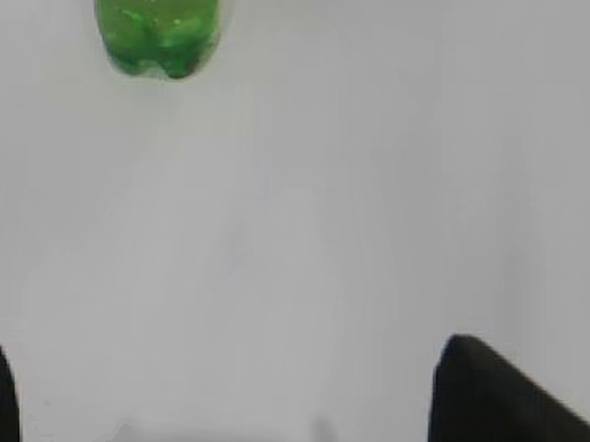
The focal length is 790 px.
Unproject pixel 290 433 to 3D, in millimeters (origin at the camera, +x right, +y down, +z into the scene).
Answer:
(-1, 65, 242)

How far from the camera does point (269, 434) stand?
0.24 meters

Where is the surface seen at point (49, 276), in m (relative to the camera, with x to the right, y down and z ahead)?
(-0.085, 0.019, 0.270)

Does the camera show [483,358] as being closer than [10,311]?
Yes

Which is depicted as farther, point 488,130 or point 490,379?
point 488,130

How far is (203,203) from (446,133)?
0.334 feet

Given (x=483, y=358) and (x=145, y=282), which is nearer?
(x=483, y=358)

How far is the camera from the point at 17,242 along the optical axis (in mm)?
278

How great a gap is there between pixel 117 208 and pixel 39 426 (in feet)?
0.28

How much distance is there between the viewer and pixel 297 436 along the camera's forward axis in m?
0.24

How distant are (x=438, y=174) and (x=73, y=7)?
0.18m

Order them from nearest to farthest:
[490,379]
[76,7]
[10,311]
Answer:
1. [490,379]
2. [10,311]
3. [76,7]

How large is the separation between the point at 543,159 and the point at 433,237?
2.35 inches

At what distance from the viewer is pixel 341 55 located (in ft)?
1.14

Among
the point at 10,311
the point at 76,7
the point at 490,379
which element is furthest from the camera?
the point at 76,7

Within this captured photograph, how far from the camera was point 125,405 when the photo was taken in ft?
0.80

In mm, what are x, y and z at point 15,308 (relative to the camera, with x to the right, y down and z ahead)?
(-94, 29, 261)

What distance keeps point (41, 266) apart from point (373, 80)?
6.20 inches

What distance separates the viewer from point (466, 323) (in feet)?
0.88

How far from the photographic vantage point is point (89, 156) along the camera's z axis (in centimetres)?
30.5

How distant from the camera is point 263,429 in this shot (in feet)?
0.80

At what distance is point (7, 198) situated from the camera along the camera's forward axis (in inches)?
11.40
